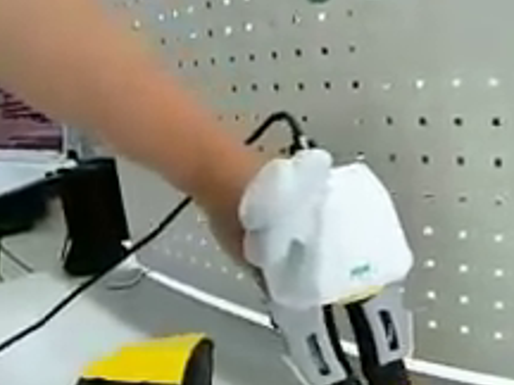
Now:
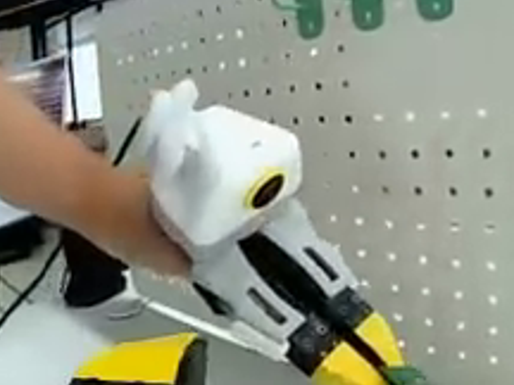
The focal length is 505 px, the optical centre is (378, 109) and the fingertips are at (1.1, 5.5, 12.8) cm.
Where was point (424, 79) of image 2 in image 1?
[434, 45]
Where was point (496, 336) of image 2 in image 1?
[501, 310]
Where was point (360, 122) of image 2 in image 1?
[367, 88]
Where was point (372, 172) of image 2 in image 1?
[379, 139]
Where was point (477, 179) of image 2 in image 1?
[485, 148]
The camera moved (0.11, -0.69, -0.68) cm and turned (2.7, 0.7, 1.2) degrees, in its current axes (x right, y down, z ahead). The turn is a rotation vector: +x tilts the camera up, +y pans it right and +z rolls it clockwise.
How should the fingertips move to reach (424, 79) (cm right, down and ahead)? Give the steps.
In image 1: (434, 45)
Lens distortion: small
With the camera's turn undone = (434, 45) rotated by (-2.7, -0.7, -1.2) degrees = (426, 68)
Disparity in y = 68 - 79 = -11 px
Pixels from centre = 68 - 109 = -41 px
Depth = (focal length × move down - pixels from centre × move ahead) / disparity = (505 × (-0.69) - (-41) × (-0.68)) / (-11) = (-348.45 - 27.88) / (-11) = -376.33 / (-11) = 34.2 cm
Right of the camera = (x - centre x) × depth / focal length = (424 - 378) × 34.2 / 505 = 3.1 cm
Down from the camera = (y - centre y) × depth / focal length = (79 - 109) × 34.2 / 505 = -2.0 cm
From the fingertips = (right, down, depth) - fingertips = (3.1, -2.0, 34.2) - (1.1, 5.5, 12.8) = (2.0, -7.5, 21.4) cm
If I closed now, would that point be between the fingertips? no
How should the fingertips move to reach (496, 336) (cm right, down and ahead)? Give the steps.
In image 1: (501, 310)
Lens distortion: too large to triangulate
Depth ≈ 32.9 cm
Right of the camera ≈ 8.4 cm
Down from the camera ≈ 16.3 cm
From the fingertips = (right, down, depth) - fingertips = (8.4, 16.3, 32.9) - (1.1, 5.5, 12.8) = (7.3, 10.8, 20.1) cm
If I closed now, would that point be between the fingertips? no
